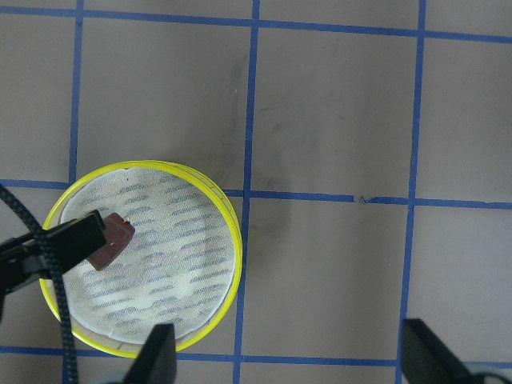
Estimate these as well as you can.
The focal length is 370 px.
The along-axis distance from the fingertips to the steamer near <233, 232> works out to 10 inches.
